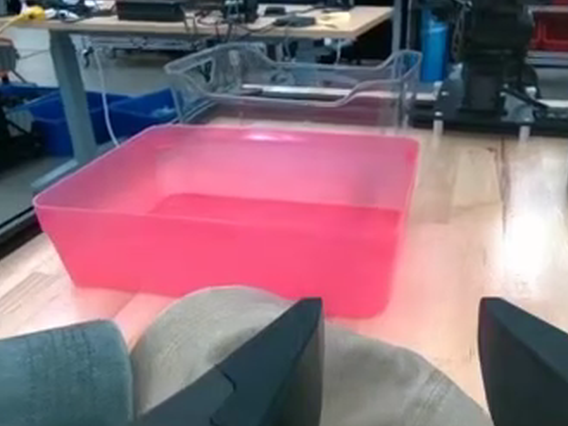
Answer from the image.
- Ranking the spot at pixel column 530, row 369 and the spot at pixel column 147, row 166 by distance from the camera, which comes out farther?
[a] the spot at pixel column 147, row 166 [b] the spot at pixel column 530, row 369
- [a] the spot at pixel column 147, row 166
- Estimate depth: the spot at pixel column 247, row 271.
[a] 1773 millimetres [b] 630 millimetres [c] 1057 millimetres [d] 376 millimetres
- [d] 376 millimetres
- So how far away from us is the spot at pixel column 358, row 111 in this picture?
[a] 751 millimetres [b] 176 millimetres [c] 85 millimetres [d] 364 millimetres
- [a] 751 millimetres
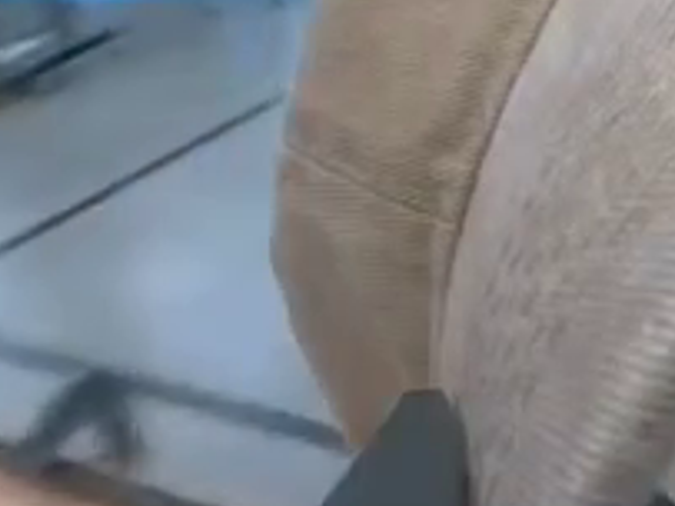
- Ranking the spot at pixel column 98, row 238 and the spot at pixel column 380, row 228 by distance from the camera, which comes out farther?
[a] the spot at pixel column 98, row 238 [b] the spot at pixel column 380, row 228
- [a] the spot at pixel column 98, row 238
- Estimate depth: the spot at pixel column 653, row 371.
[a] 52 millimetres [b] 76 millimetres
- [b] 76 millimetres
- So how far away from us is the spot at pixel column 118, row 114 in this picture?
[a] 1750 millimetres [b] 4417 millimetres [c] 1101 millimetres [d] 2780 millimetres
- [b] 4417 millimetres
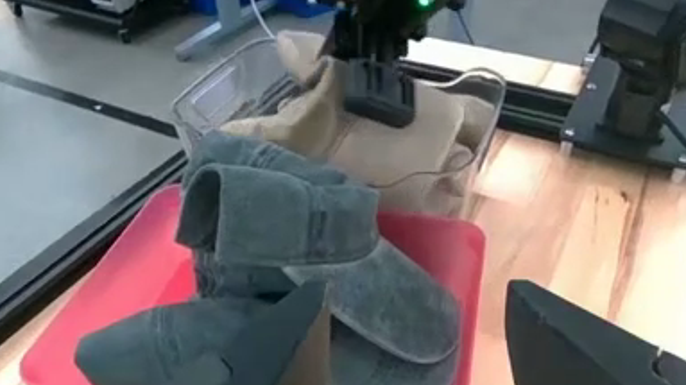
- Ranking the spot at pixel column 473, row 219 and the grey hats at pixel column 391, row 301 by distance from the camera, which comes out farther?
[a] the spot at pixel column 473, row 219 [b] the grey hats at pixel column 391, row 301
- [a] the spot at pixel column 473, row 219
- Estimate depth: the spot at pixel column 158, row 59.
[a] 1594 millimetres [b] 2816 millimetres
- [b] 2816 millimetres
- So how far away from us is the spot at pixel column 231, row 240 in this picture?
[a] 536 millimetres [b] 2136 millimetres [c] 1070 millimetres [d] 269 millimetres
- [d] 269 millimetres
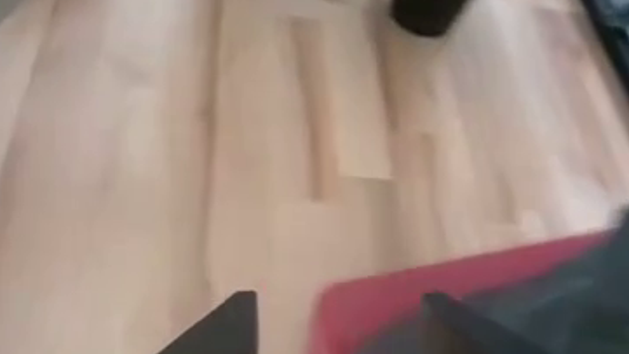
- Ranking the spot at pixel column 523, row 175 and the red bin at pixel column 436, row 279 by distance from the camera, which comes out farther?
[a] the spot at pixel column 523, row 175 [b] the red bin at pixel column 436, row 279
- [a] the spot at pixel column 523, row 175
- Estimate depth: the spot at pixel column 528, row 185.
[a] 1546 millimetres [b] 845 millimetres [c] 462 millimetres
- [c] 462 millimetres
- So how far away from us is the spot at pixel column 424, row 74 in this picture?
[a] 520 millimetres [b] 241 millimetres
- [a] 520 millimetres
